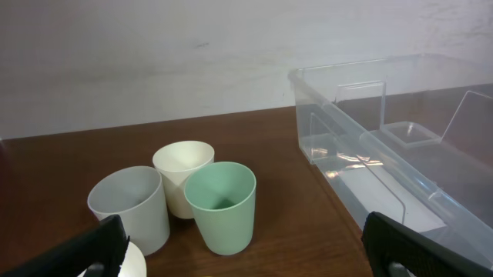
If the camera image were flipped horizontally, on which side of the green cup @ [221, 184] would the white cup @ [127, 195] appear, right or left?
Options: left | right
right
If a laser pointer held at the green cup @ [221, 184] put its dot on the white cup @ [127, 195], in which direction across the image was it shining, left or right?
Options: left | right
left
